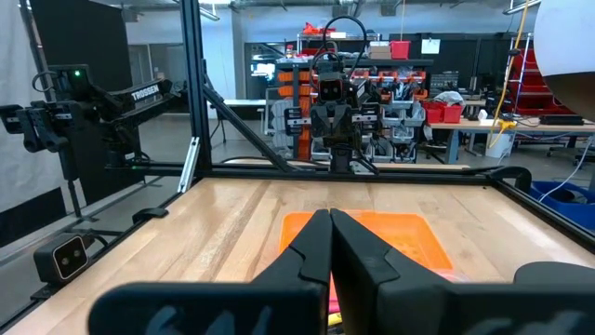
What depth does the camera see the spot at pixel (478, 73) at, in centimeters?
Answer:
It's about 400.3 centimeters away.
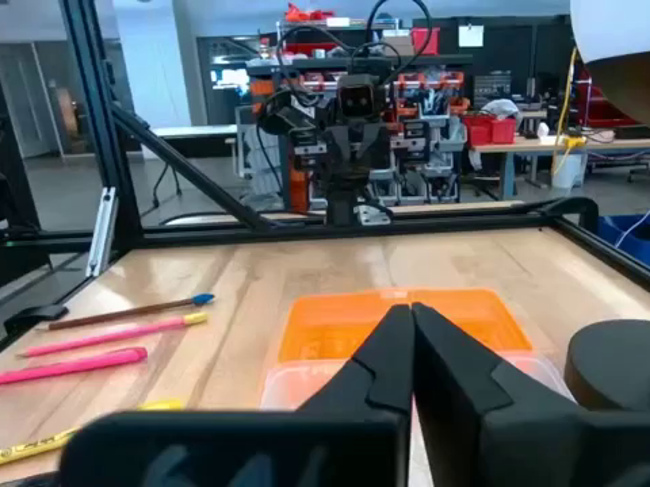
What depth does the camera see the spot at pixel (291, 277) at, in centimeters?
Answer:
It's about 60.3 centimeters away.
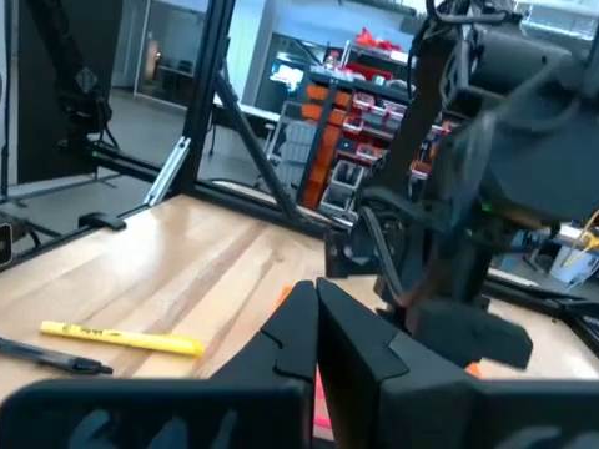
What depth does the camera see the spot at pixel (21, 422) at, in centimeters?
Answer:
It's about 3.4 centimeters away.
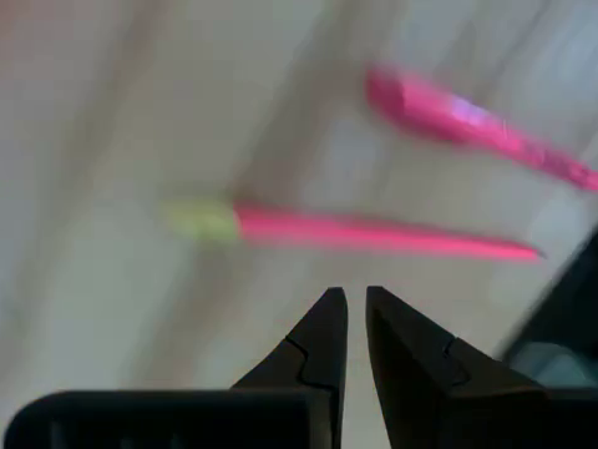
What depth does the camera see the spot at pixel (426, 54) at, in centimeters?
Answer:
It's about 14.8 centimeters away.
